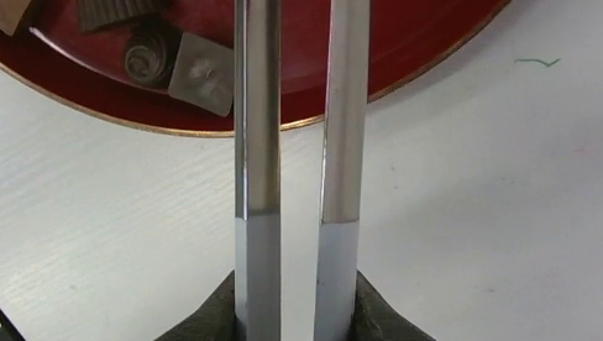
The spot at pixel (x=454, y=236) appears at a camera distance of 24.6 cm.
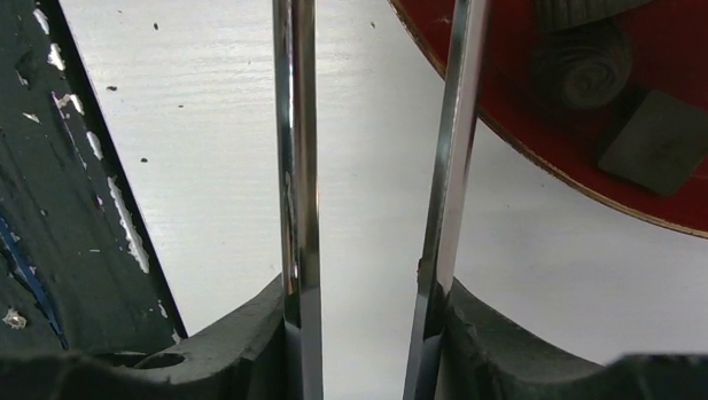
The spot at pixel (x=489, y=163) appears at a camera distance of 17.6 cm.
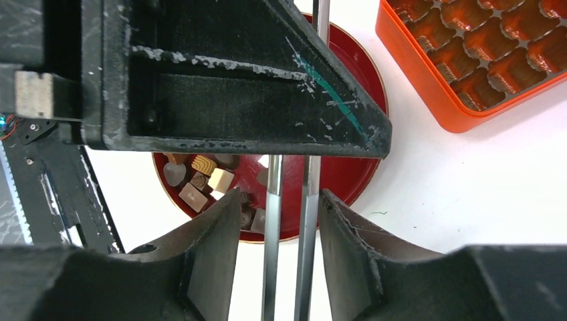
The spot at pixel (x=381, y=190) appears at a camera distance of 33.6 cm.
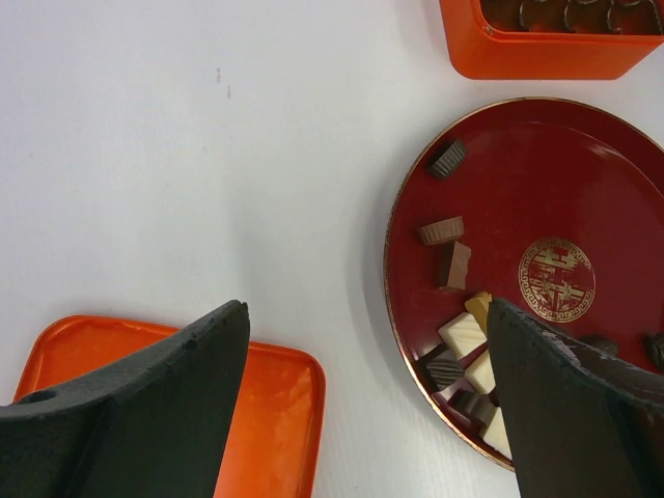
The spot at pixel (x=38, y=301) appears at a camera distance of 30.8 cm.
